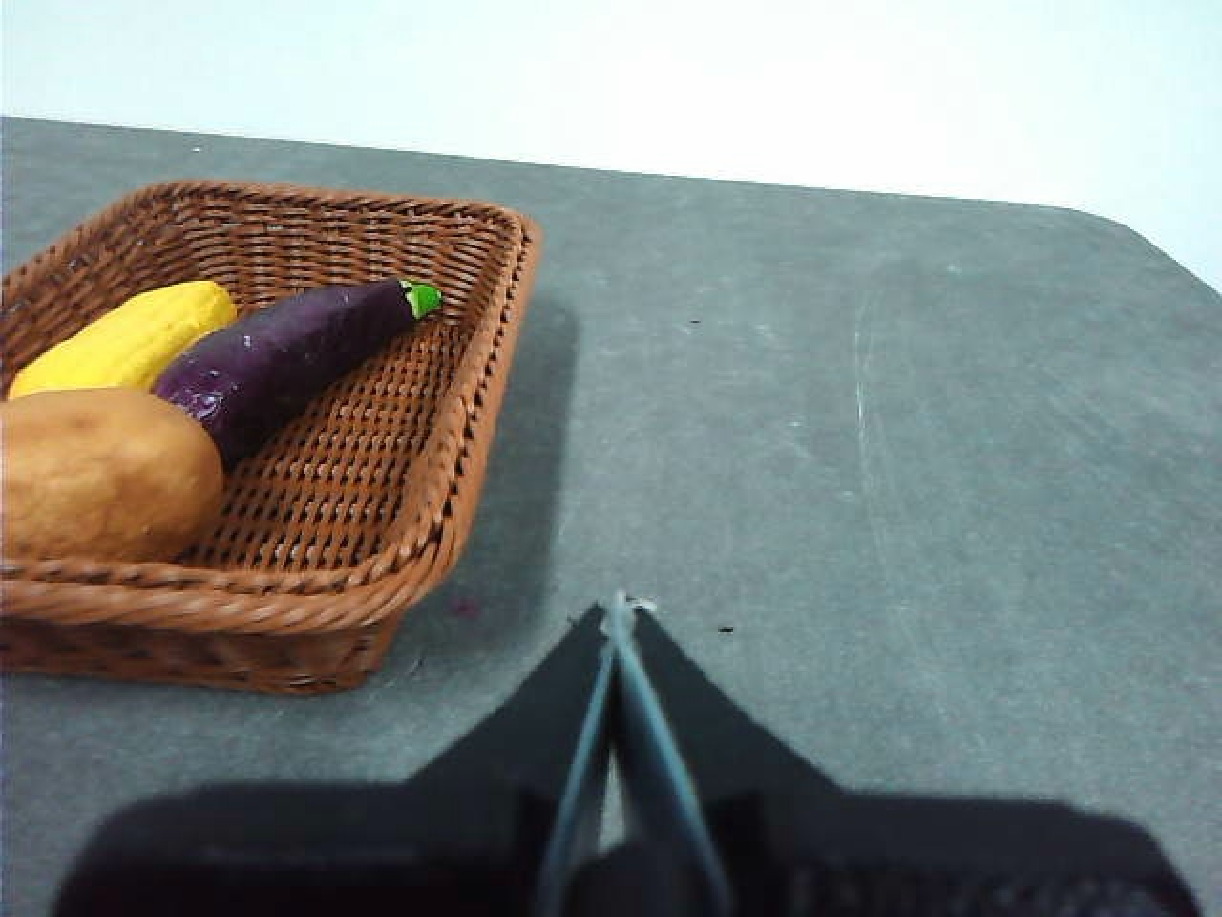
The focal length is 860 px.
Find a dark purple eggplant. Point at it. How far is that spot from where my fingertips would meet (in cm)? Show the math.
Where the fingertips would meet: at (633, 662), depth ~ 12.3 cm
Dark purple eggplant: at (285, 356), depth ~ 32.9 cm
Ahead = object depth - fingertip depth = 32.9 - 12.3 = 20.6 cm
Right of the fingertips ~ -13.1 cm
Down from the fingertips ~ -6.8 cm
Total distance = sqrt(ahead**2 + right**2 + down**2) = sqrt(20.6**2 + (-13.1)**2 + (-6.8)**2) = 25.3 cm
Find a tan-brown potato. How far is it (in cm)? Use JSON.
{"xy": [96, 472], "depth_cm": 23.9}
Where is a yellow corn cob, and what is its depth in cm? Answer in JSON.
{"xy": [125, 337], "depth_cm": 31.9}
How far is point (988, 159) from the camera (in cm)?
70.5
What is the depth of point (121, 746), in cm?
23.9
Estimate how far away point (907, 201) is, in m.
0.737
